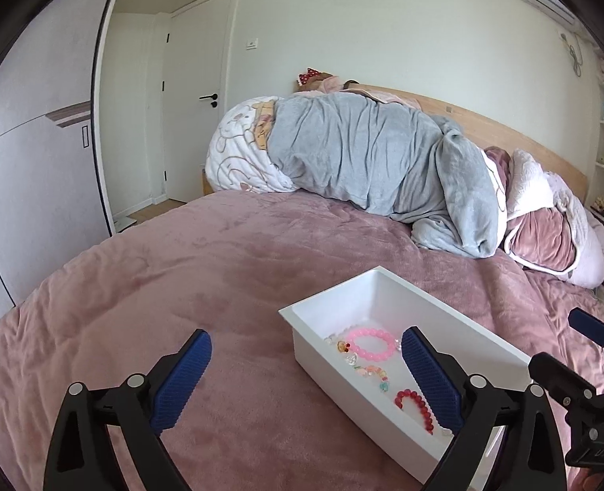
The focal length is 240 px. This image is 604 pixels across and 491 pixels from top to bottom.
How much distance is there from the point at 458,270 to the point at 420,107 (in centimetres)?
84.6

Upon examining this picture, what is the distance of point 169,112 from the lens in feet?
5.92

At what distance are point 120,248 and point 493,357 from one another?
70.0cm

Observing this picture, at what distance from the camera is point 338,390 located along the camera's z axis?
230mm

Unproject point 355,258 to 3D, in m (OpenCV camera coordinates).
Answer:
(0.126, 0.030, 0.566)

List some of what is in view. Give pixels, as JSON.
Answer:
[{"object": "pink bracelet", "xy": [371, 344]}]

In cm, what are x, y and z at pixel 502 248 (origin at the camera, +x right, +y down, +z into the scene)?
(69.0, -0.5, 63.1)

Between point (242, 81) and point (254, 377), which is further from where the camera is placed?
point (242, 81)

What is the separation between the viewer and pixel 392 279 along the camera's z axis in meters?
0.34

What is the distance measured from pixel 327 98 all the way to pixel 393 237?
571 mm

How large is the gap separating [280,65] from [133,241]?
4.674 feet

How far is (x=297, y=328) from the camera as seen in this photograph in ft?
0.84

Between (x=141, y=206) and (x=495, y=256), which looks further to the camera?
(x=141, y=206)

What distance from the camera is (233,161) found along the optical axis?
81.1 cm

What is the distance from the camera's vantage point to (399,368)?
0.30 meters

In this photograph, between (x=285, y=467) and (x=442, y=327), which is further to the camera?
(x=442, y=327)

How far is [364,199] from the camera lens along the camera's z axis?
80.8 centimetres

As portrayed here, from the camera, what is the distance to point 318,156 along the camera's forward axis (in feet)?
2.51
